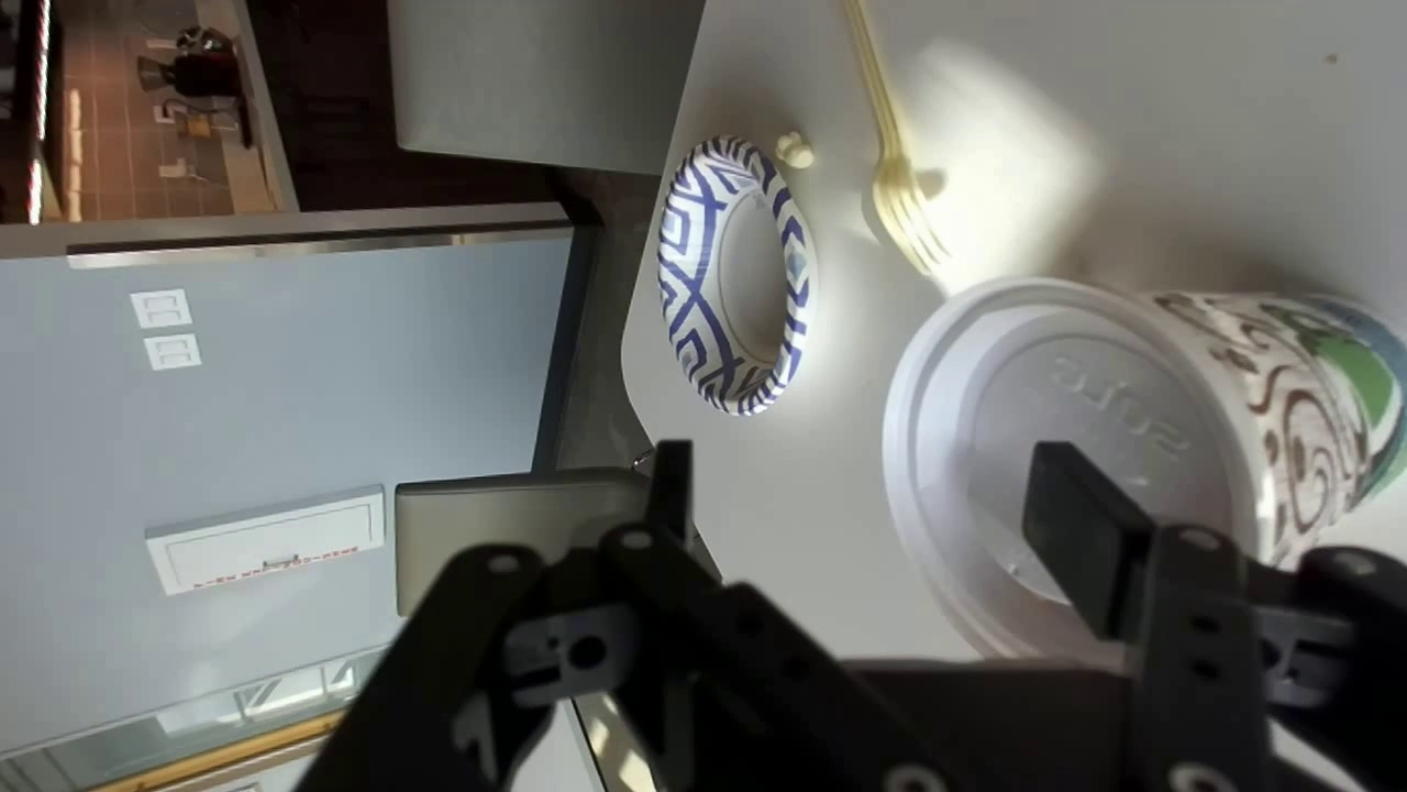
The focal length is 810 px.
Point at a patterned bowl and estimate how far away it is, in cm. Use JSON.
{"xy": [734, 289], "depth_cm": 49.6}
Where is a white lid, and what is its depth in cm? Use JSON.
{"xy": [1038, 361], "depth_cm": 18.1}
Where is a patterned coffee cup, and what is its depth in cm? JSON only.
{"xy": [1311, 359], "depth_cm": 17.4}
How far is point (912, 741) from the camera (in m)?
0.074
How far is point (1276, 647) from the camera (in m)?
0.114
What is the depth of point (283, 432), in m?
2.323
